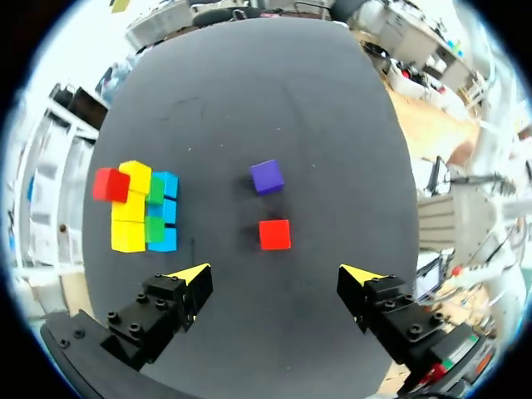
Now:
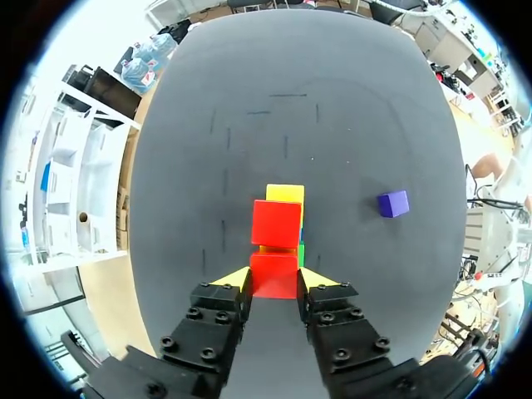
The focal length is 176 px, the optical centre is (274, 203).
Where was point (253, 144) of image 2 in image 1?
[153, 144]
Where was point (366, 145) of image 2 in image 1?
[245, 127]
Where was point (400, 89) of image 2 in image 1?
[305, 70]
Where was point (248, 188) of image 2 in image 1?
hidden
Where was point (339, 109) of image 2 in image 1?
[225, 101]
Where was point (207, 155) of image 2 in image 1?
[126, 158]
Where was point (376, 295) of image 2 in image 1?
[268, 293]
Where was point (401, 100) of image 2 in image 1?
[304, 79]
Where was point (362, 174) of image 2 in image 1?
[235, 155]
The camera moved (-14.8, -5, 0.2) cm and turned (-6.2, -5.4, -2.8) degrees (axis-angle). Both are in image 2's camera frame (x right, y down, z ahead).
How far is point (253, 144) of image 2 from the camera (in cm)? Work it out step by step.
Match in image 1: (153, 144)
Lens distortion: too large to triangulate
Depth ~ 23.6 cm
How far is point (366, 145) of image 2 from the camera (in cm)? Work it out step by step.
Match in image 1: (245, 127)
Lens distortion: too large to triangulate
Depth ~ 21.9 cm
